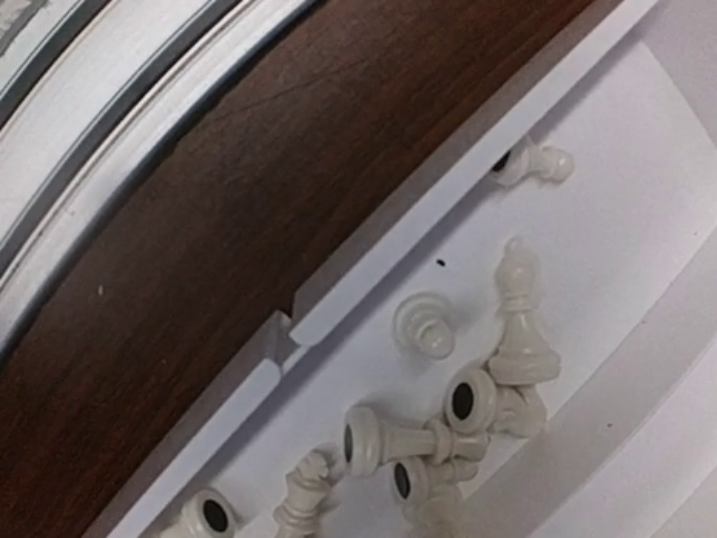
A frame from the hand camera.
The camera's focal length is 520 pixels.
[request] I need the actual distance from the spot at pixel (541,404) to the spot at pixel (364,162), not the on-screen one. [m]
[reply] 0.09
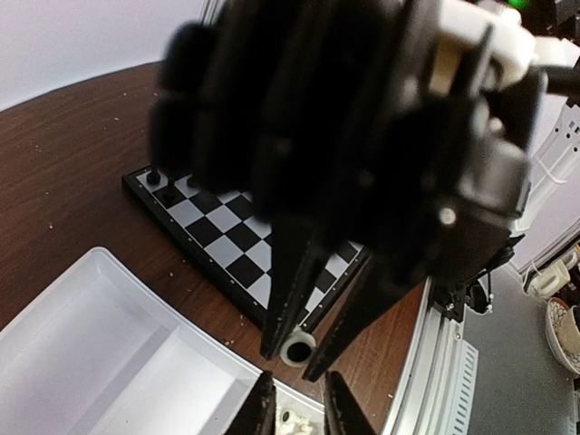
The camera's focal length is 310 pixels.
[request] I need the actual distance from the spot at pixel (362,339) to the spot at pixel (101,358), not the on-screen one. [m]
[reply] 0.27
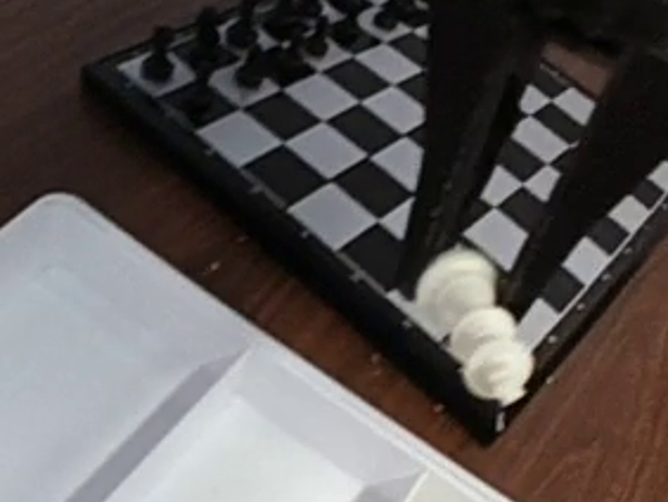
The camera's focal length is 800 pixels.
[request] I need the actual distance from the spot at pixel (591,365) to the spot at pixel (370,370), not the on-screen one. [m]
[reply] 0.12
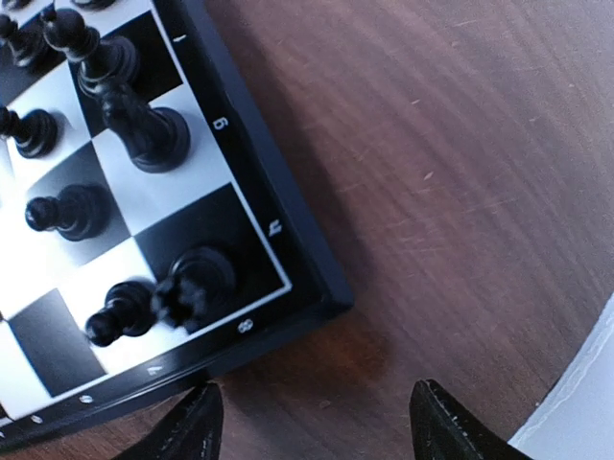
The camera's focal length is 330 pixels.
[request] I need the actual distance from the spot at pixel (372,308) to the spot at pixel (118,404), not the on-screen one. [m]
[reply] 0.09
